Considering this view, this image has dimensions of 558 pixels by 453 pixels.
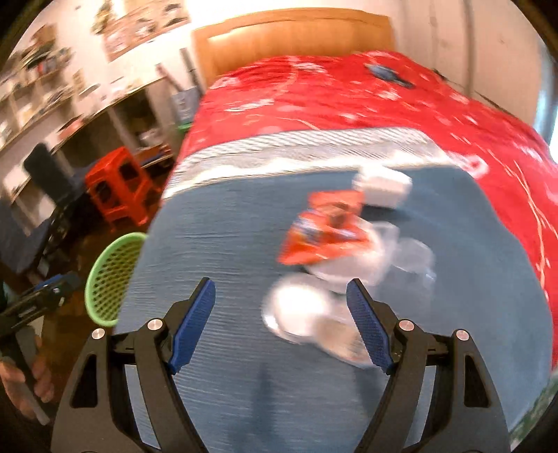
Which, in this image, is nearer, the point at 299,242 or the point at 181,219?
the point at 299,242

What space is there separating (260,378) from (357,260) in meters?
0.135

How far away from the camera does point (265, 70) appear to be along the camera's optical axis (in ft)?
3.751

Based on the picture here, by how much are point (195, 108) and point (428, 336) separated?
1.884 meters

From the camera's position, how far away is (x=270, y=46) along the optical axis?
126.4 cm

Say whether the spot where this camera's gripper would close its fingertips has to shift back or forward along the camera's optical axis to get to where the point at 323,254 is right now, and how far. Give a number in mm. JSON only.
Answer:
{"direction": "forward", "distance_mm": 58}

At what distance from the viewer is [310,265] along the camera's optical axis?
19.5 cm

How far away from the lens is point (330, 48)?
4.317ft

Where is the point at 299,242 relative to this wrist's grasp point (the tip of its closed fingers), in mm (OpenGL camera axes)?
(16, 21, -69)

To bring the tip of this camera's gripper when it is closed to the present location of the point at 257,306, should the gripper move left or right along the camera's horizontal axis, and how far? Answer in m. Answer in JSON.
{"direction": "left", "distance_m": 0.024}

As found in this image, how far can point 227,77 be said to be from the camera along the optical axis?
120.8 centimetres

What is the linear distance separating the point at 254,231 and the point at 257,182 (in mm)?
111

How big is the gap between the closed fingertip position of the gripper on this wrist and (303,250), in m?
0.071

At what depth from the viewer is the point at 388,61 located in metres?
0.996

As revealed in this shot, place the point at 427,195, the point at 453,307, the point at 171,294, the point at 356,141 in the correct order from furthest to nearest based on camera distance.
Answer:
1. the point at 356,141
2. the point at 427,195
3. the point at 171,294
4. the point at 453,307

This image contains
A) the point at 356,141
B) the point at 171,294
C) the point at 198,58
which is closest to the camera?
the point at 171,294

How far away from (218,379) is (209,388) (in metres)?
0.013

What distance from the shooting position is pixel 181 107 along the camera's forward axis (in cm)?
143.7

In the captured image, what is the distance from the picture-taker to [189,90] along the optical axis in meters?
1.359

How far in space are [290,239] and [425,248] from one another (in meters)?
0.127

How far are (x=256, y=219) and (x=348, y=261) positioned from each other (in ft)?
0.514

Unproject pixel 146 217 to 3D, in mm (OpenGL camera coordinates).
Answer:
(-870, 50, -1203)

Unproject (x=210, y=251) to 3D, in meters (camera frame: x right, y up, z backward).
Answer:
(-0.091, -0.034, -0.268)

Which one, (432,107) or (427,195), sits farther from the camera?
(432,107)

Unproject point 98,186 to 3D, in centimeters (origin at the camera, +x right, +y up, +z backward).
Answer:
(-127.6, 26.8, -108.2)

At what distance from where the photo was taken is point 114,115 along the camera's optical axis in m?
1.076

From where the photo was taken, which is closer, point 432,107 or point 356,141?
point 356,141
